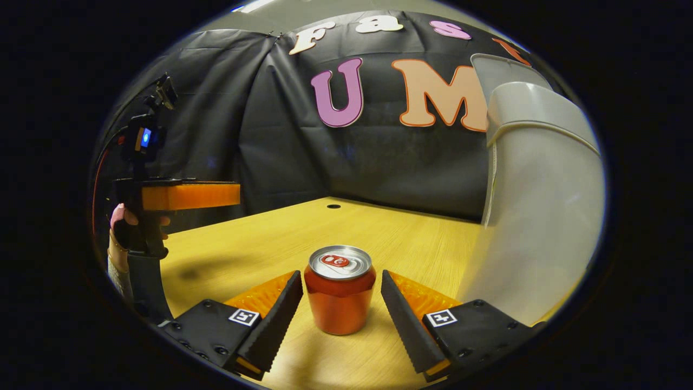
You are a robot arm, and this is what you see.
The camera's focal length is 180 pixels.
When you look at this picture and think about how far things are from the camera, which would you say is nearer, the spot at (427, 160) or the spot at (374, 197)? the spot at (427, 160)
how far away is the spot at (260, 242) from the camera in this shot 36.4 cm
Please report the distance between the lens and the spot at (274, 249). 34.0 cm
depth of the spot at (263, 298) 9.0 cm
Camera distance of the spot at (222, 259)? 27.8 cm
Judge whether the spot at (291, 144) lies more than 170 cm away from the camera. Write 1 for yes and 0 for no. 0
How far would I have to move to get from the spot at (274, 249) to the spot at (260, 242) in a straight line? 5.6 cm
